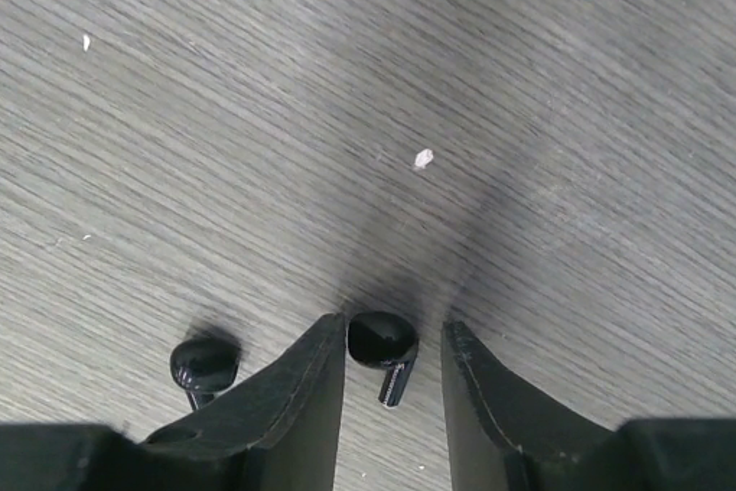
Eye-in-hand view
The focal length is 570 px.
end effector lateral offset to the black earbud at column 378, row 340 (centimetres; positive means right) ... -0.3
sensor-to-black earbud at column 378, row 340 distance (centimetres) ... 14.4
